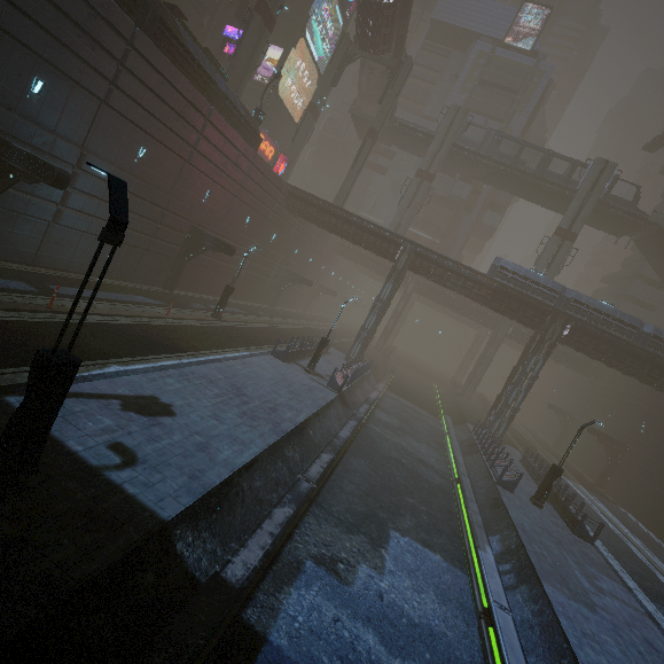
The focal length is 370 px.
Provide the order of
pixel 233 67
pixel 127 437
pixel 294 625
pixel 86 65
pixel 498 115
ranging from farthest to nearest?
pixel 498 115
pixel 233 67
pixel 86 65
pixel 127 437
pixel 294 625

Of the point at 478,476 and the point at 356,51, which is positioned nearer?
the point at 478,476

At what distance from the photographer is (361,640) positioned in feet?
27.6

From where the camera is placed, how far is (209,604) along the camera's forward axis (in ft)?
22.0

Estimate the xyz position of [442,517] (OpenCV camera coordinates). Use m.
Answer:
(4.78, 8.02, 16.01)

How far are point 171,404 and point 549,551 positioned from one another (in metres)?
16.1

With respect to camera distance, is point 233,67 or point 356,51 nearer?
point 233,67

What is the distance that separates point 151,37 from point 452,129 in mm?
33604

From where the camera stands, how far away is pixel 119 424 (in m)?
9.63

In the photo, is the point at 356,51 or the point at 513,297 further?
the point at 356,51

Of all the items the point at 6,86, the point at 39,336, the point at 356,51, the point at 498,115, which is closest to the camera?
the point at 39,336

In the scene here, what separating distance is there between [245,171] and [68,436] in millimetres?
24156

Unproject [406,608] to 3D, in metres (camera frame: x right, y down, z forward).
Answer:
(2.01, 7.40, 9.99)

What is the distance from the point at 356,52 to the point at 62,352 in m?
44.8

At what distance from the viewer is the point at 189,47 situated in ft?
64.3

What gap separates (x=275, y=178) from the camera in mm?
31659

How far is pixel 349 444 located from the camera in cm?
1873

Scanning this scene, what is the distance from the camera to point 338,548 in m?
10.9

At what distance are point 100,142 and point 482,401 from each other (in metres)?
49.4

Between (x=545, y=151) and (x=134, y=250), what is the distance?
43154 mm

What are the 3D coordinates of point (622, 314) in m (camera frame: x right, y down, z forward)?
(22.37, -1.36, 27.79)

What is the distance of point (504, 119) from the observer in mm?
53021

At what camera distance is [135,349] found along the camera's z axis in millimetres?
14417
